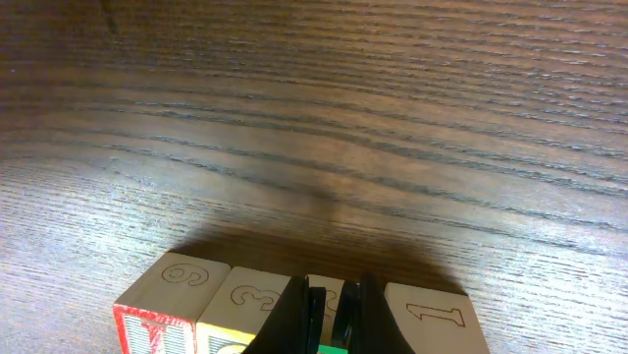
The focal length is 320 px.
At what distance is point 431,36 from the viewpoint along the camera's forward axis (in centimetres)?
8.9

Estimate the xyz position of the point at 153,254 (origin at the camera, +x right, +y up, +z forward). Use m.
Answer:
(-0.068, -0.034, 0.137)

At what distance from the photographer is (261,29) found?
0.096 m

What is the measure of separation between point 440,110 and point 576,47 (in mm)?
36

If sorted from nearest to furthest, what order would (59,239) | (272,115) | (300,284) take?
(300,284), (272,115), (59,239)

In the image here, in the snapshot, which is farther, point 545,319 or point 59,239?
point 59,239

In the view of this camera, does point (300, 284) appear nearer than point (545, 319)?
Yes

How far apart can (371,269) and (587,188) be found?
7.2cm

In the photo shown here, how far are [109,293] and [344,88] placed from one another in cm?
14.6

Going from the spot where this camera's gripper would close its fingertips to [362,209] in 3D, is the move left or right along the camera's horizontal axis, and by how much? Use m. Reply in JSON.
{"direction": "right", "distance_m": 0.018}

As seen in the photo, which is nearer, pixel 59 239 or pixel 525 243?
pixel 525 243

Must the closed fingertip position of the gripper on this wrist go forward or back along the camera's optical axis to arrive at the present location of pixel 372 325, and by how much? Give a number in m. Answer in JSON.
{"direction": "back", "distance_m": 0.030}

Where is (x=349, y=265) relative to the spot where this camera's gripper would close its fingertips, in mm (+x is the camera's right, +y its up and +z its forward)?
(15, 1, 25)

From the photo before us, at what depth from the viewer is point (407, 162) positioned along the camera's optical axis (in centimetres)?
10.2

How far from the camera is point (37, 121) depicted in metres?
0.124

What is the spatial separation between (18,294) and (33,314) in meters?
0.013

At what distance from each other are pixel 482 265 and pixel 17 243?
205mm

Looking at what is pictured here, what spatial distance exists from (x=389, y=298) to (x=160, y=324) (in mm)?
80

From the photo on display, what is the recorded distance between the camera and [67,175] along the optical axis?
0.429 feet

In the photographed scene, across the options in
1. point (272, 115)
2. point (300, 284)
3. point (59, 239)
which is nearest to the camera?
point (300, 284)

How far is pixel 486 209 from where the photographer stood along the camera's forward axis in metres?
0.102

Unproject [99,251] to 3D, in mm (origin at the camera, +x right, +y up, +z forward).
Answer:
(-96, -34, 143)

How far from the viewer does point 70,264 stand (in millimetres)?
150

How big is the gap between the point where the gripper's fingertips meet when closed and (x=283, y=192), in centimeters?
3.6

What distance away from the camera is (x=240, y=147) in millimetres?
111

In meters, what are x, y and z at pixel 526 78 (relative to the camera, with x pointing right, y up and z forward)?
(0.060, 0.027, 0.087)

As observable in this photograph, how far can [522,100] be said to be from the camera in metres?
0.090
